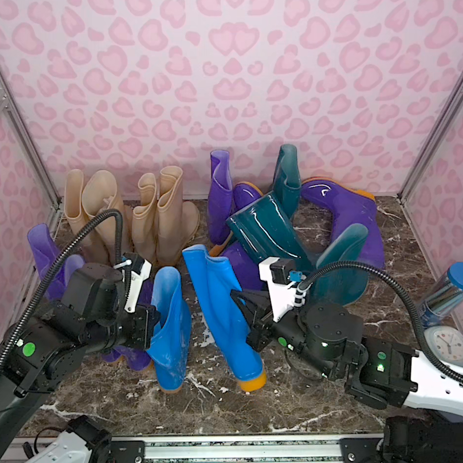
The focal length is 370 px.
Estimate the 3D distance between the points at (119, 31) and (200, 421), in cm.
91.7
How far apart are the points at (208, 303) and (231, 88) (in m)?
0.60
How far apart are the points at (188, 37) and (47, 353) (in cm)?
77.7
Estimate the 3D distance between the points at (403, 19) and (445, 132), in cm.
35.7
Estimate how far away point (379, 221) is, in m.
1.17
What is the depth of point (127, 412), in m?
0.81
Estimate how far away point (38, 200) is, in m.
1.19
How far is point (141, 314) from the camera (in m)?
0.57
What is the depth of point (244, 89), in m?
0.99
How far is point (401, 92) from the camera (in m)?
0.99
